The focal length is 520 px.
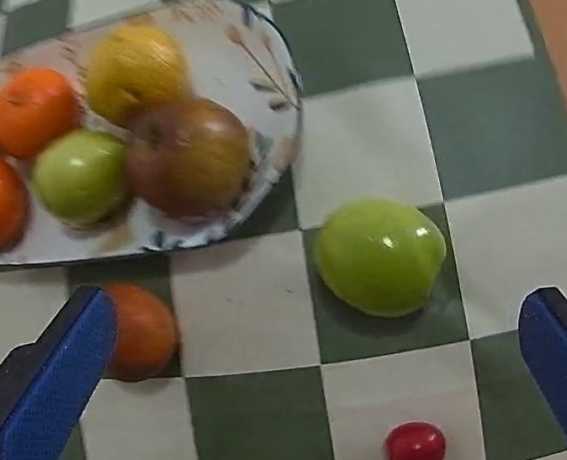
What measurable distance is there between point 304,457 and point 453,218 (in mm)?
152

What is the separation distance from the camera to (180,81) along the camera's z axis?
271 millimetres

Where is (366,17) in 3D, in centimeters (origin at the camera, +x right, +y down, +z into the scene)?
(5.0, -12.7, 29.1)

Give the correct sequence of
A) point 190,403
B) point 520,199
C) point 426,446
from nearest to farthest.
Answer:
point 426,446, point 520,199, point 190,403

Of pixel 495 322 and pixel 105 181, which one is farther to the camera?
pixel 105 181

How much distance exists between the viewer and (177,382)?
11.30 inches

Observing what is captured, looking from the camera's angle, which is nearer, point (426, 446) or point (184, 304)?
point (426, 446)

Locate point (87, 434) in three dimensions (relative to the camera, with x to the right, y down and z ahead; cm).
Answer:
(-12.4, 13.4, 29.7)

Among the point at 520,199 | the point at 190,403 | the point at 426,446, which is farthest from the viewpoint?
the point at 190,403

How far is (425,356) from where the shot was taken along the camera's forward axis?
0.840 ft

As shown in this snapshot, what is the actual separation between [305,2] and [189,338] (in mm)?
215

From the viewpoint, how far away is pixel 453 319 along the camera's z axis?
25.5 cm

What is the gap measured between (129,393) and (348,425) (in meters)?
0.13

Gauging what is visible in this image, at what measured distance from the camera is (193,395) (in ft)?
0.93

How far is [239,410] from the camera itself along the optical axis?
0.28 meters

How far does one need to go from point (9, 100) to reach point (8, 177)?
0.158 ft

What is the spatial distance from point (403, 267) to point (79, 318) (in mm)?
154

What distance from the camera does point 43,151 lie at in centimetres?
29.3

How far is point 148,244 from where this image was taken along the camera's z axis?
10.94 inches

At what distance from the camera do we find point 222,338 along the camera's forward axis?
28.4 cm

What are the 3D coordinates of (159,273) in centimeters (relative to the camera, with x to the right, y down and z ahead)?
(-7.3, 2.7, 29.9)

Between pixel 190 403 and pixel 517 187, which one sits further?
pixel 190 403

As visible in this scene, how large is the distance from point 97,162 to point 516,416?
0.26 metres
